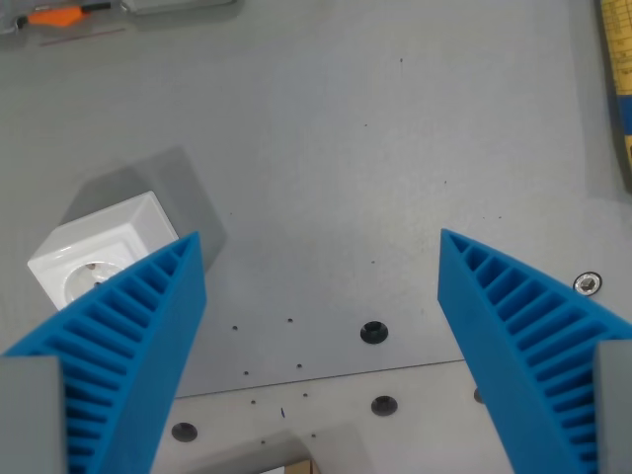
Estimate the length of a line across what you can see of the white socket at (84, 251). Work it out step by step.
True size ≈ 7.5 cm
Opposite edges: (38, 280), (161, 206)
Size in the image = √((161 - 38)² + (280 - 206)²) = 144 px
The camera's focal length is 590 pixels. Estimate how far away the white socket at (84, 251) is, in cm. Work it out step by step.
Depth = focal length × true size / size in the image = 590 × 7.5 / 144 = 30.7 cm
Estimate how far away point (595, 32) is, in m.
0.309
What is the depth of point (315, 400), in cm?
41.1
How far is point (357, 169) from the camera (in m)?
0.339
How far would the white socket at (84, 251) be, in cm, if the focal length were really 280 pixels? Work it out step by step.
Depth = focal length × true size / size in the image = 280 × 7.5 / 144 = 14.6 cm
